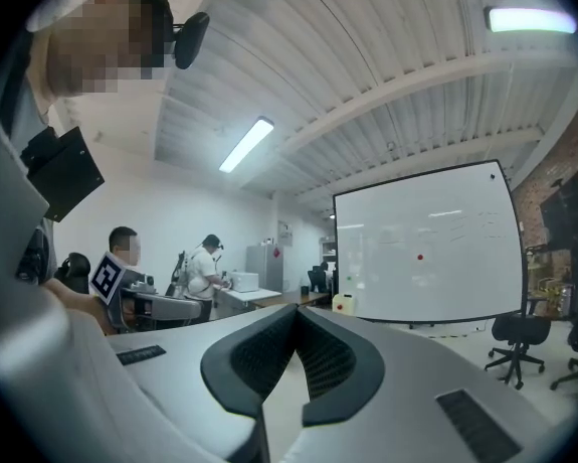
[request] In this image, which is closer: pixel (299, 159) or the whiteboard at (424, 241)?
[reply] the whiteboard at (424, 241)
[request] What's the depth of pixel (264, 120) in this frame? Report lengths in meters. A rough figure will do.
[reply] around 1.6 m
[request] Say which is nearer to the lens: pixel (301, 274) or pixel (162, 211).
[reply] pixel (162, 211)
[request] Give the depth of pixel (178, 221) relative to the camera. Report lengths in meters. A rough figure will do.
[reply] around 2.7 m
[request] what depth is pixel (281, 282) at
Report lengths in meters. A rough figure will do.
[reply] around 3.6 m
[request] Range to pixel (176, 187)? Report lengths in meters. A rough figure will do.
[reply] around 2.8 m
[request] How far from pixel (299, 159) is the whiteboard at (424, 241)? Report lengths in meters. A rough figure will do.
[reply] around 2.8 m
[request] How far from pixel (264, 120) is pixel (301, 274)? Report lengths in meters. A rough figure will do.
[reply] around 4.2 m
